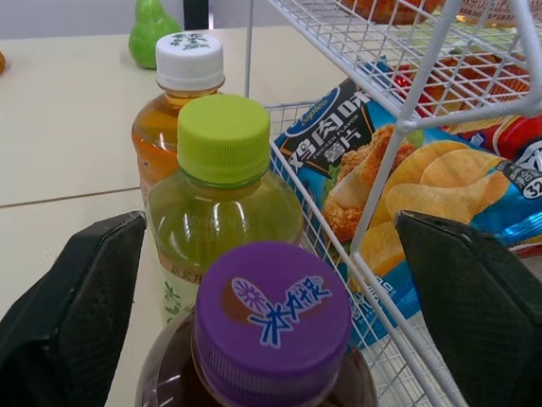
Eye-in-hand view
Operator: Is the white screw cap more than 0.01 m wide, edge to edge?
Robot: Yep.
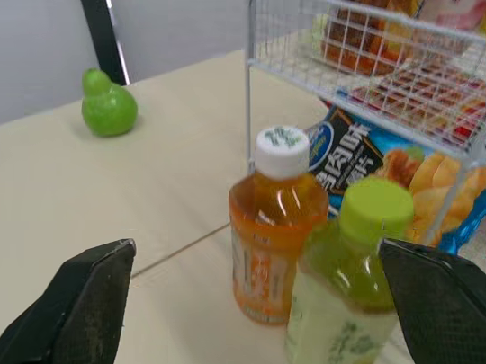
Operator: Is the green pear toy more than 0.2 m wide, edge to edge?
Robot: Nope.
